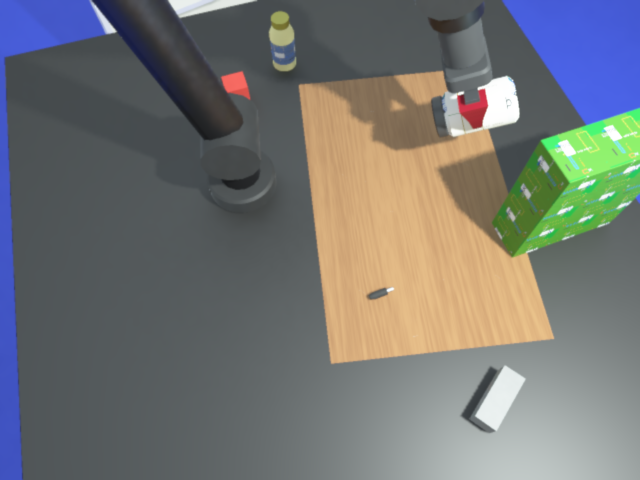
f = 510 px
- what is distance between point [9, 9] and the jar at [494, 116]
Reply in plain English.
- Around 2224 millimetres, point to point.
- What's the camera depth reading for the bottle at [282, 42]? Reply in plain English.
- It's roughly 876 millimetres from the lens.
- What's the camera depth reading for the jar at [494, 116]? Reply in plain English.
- 686 millimetres, roughly.
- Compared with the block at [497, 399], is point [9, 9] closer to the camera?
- no
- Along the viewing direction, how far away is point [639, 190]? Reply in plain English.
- Point [639, 190] sits about 694 millimetres away.
